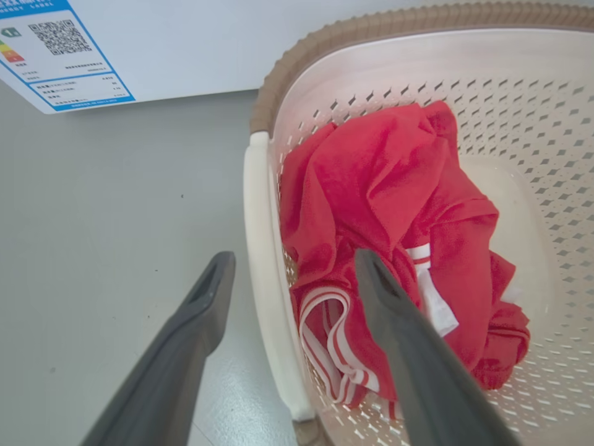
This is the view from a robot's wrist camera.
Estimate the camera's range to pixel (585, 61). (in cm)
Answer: 18.8 cm
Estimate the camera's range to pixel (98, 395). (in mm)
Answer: 241 mm
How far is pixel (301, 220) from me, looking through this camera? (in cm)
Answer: 17.7 cm
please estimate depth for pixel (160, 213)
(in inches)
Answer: 10.5 in
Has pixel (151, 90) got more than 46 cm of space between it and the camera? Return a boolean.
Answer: false
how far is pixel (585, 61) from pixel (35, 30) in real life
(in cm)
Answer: 35.3 cm
